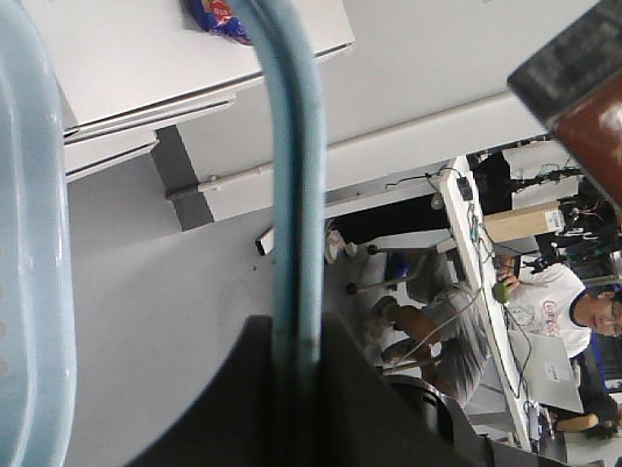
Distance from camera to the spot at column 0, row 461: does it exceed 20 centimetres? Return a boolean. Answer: True
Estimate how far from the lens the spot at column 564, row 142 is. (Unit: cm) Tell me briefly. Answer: That's 18.2 centimetres.
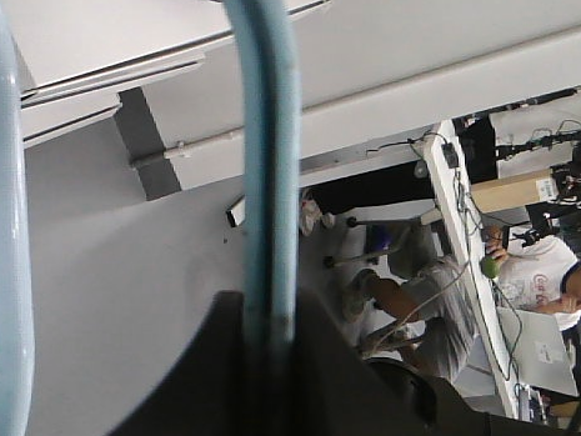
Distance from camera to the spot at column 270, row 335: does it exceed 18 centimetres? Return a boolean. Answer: False
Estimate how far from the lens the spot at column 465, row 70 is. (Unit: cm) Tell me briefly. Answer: That's 128.2 centimetres.
